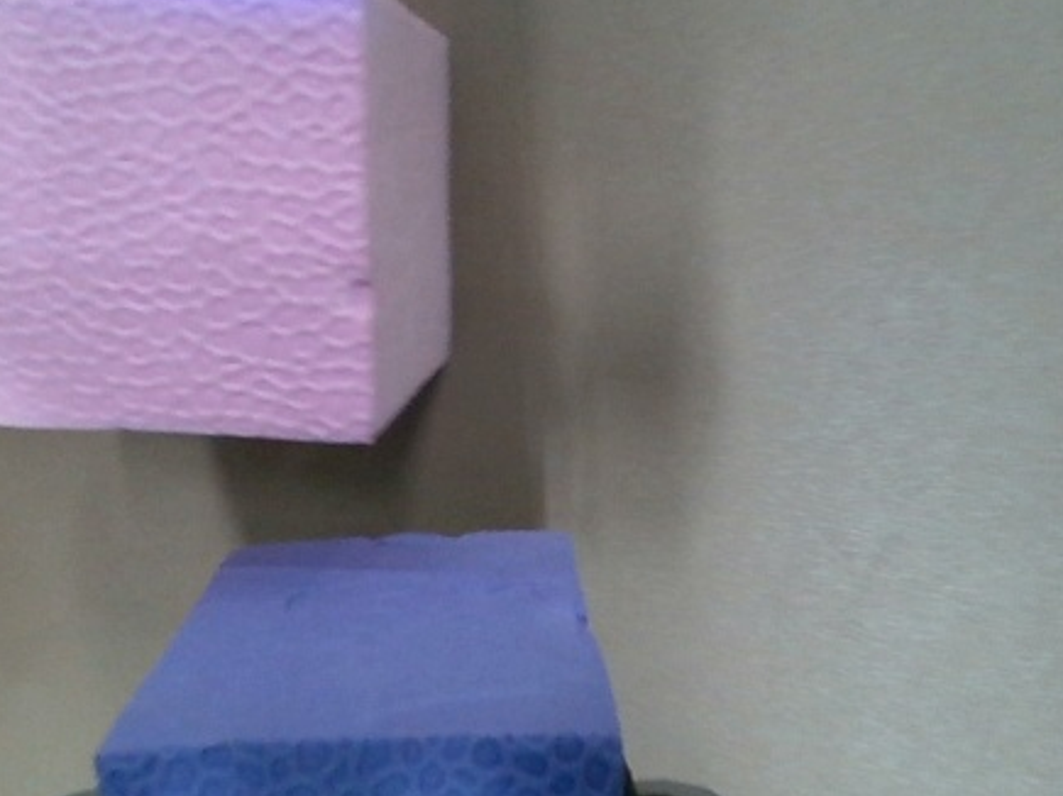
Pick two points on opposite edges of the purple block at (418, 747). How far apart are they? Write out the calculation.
True span ≈ 5.9 cm
Opposite edges: (103, 747), (621, 747)
Apparent span = 621 - 103 = 518 px
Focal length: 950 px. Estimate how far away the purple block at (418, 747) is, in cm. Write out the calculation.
Depth = focal length · true span / apparent span = 950 · 5.9 / 518 = 10.8 cm
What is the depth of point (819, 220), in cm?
16.9
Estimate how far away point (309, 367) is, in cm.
12.7
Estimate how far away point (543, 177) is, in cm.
17.6
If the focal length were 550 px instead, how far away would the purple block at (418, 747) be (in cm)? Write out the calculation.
Depth = focal length · true span / apparent span = 550 · 5.9 / 518 = 6.3 cm
